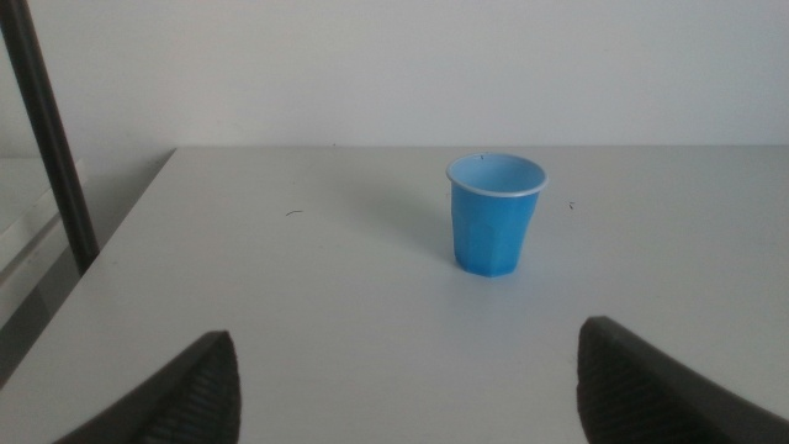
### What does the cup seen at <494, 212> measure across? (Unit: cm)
Around 5.7 cm.

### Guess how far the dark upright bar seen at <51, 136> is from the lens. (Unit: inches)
Around 15.6 in.

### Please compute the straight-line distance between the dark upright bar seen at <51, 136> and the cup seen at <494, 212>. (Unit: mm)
Around 316 mm.

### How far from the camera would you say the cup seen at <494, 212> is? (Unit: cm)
Around 37.9 cm.

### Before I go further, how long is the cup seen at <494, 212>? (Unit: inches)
Around 3.7 in.

